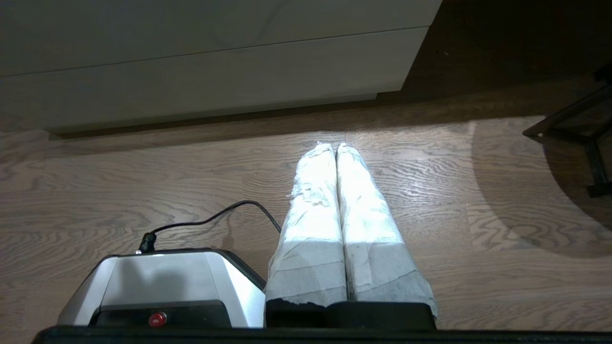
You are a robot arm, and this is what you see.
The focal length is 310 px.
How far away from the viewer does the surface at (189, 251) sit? 600 millimeters.
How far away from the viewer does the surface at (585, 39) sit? 897 millimeters.
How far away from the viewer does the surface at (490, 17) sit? 937 millimeters.
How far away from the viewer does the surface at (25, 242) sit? 896 millimeters.
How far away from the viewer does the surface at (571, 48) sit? 895 millimeters.
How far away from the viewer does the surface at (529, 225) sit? 802 millimeters.
